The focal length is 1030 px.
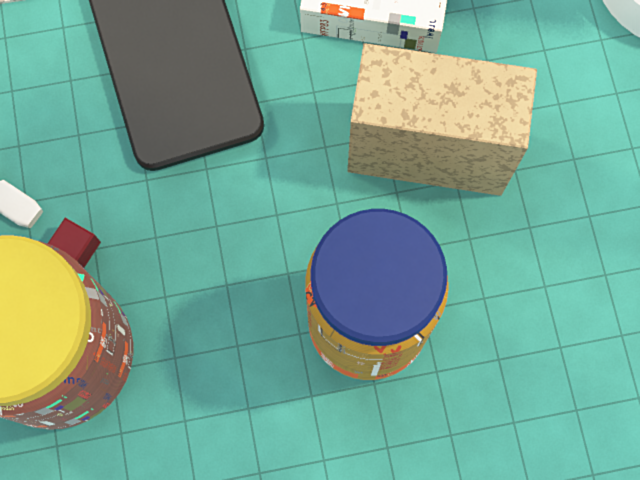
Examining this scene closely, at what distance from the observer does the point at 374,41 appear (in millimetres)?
578

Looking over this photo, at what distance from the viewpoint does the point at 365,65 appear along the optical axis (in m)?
0.495

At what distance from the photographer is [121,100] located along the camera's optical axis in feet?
1.842

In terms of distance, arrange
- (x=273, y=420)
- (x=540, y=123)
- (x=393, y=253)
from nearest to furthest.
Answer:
(x=393, y=253) → (x=273, y=420) → (x=540, y=123)

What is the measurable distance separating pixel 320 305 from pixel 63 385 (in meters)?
0.118

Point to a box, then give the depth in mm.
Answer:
(440, 119), 488 mm

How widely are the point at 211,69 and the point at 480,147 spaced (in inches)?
6.38

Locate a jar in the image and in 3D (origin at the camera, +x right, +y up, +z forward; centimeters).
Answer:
[374, 292], at (2.3, -2.2, 42.8)

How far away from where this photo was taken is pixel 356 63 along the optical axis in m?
0.578

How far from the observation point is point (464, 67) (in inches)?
19.48

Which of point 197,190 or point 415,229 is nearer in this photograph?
point 415,229

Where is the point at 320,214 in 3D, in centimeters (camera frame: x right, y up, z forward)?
(0.0, 1.4, 55.6)

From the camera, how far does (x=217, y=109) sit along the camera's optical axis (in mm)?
560

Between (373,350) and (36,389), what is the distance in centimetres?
14.2

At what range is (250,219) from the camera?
55.5cm

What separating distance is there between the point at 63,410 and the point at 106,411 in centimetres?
5.9

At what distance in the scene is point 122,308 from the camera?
21.38 inches

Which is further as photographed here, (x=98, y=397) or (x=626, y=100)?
(x=626, y=100)

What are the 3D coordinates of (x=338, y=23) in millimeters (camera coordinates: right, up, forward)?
(10, 118, 564)
